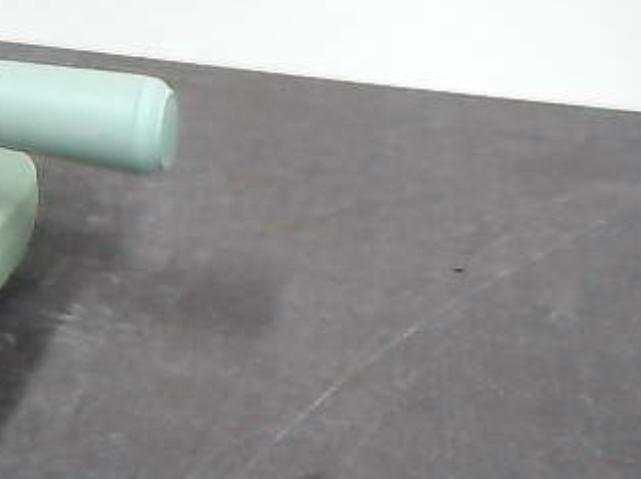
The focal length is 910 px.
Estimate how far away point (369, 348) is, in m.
0.394
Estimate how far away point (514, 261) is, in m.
0.477
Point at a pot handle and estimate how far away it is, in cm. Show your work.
Position in the image: (114, 120)
Edge pixels: (38, 152), (49, 65)
Size in the image = √((49 - 38)² + (152 - 65)²) = 88 px
Real size ≈ 2.9 cm
Distance from the camera = focal length × real size / size in the image = 910 × 2.9 / 88 = 30.0 cm
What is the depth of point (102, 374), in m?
0.361
